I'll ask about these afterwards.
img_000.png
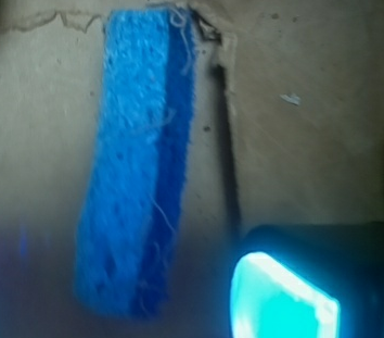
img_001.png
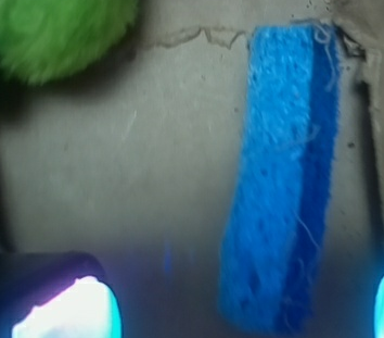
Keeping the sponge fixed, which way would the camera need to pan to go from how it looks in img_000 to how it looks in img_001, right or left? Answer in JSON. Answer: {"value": "left"}
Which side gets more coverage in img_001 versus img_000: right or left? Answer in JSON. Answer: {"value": "left"}
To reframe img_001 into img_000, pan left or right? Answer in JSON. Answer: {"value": "right"}
